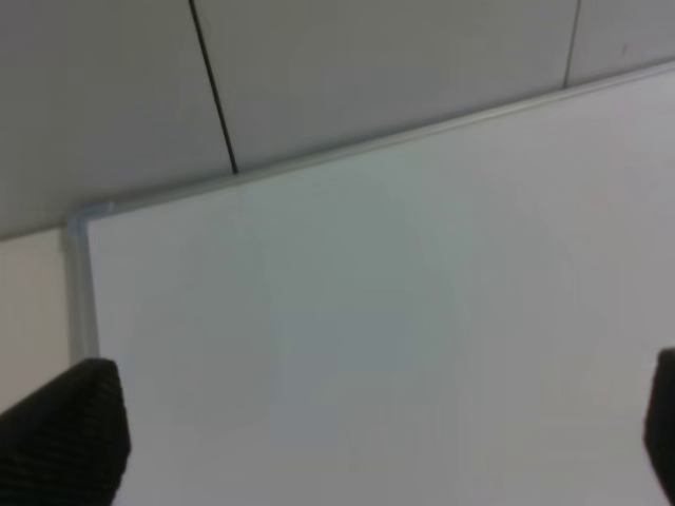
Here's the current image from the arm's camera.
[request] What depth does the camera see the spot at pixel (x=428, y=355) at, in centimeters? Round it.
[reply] about 48 cm
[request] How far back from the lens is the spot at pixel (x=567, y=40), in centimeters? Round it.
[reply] about 61 cm
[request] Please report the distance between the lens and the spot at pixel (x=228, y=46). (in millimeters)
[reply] about 493 mm
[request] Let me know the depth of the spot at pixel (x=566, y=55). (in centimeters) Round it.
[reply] about 63 cm
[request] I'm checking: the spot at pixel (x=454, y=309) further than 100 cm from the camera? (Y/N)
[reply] N
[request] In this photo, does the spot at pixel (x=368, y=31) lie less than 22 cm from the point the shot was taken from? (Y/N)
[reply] N
